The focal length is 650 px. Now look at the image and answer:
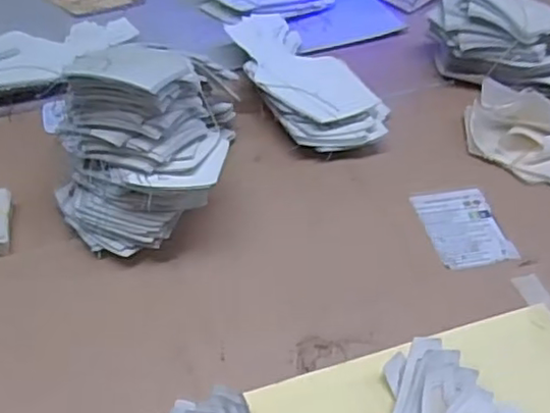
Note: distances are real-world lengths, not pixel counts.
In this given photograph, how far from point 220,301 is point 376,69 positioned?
36.6 cm

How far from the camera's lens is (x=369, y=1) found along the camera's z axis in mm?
849

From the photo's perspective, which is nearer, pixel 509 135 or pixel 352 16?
pixel 509 135

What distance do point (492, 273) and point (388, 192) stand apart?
12.1 centimetres

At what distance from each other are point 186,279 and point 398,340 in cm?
17.8

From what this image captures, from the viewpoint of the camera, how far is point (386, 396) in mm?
479

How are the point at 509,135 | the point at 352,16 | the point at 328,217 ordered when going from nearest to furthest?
the point at 328,217 < the point at 509,135 < the point at 352,16

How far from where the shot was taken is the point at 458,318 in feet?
1.743

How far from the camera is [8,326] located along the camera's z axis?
0.497 m

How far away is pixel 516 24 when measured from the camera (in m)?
0.694

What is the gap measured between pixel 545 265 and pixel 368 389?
219 millimetres

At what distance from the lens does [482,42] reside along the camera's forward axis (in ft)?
2.296

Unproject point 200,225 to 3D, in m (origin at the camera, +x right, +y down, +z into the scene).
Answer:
(-0.067, 0.017, 0.584)

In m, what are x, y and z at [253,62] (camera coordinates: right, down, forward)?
(-0.023, -0.150, 0.693)

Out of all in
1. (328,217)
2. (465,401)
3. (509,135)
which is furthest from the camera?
(509,135)

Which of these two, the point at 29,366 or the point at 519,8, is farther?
the point at 519,8

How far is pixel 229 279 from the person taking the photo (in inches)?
21.47

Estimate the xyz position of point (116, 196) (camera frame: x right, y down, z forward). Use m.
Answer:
(-0.128, -0.008, 0.522)

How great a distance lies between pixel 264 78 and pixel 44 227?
0.259 m

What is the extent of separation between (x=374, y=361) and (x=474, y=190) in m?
0.223

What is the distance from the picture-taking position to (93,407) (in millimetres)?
463

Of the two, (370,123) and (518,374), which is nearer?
(518,374)

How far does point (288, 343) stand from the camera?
50.6 cm
